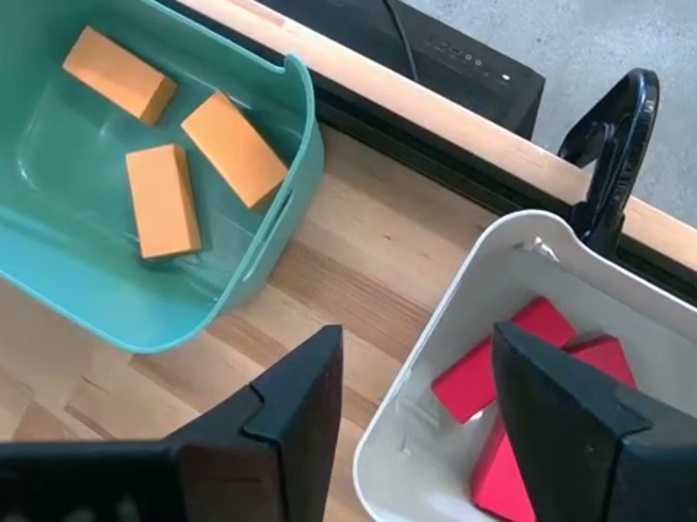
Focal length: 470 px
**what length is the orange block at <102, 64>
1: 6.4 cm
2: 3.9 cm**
1

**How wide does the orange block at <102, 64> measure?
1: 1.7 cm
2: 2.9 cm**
2

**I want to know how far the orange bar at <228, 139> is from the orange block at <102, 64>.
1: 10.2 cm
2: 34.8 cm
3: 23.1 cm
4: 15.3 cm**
1

